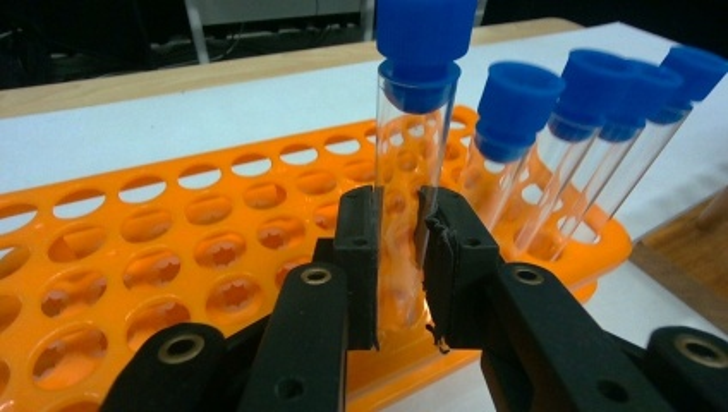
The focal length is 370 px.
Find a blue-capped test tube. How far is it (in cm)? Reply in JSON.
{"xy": [522, 90], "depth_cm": 7.6}
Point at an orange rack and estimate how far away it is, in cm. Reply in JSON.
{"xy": [153, 246], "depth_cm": 13.4}
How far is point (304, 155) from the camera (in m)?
0.189
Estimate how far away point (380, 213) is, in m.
0.080
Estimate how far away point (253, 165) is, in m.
0.181
